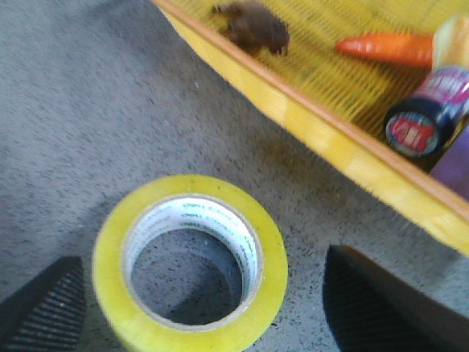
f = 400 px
Suppose the image were accidentally flipped left-to-right. On which side of centre would the purple block at <452, 169> then be, right or left? -> left
If the purple block at <452, 169> and the tape swapped places, which way would the tape have to move across the image, right or left? -> right
